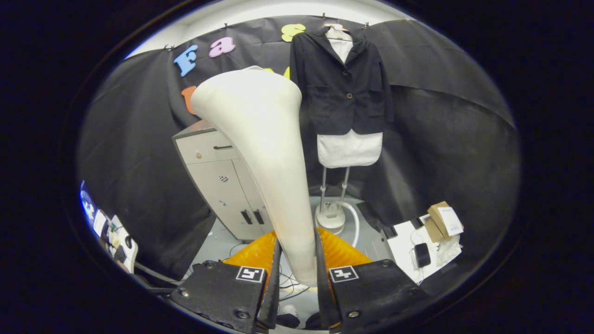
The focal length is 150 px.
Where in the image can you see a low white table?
(418, 245)

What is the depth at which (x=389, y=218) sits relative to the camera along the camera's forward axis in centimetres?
98.1

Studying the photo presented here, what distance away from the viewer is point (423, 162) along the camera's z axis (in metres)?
0.648

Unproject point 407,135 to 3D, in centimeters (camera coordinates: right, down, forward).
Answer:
(65.3, -24.2, 72.5)

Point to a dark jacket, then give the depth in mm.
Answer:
(340,83), 466 mm

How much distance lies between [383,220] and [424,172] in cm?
59.1

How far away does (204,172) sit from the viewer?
531mm

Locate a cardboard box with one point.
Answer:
(445, 220)

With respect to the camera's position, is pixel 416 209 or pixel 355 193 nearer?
pixel 416 209

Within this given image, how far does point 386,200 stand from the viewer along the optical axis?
1036 mm

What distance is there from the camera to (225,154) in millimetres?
493

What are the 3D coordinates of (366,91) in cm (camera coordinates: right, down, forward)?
(27.1, -37.6, 49.4)

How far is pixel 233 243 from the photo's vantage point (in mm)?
876

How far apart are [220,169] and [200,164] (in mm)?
98

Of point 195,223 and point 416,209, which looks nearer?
point 416,209

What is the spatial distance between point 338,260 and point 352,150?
61.3 centimetres

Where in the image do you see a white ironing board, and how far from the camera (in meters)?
[349,149], 0.631 meters

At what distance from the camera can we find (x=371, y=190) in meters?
1.228

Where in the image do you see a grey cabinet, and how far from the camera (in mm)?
(220, 181), 561 mm

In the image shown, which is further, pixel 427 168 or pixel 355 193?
pixel 355 193

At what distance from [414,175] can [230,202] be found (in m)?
1.060

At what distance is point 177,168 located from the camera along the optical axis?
83.4 cm
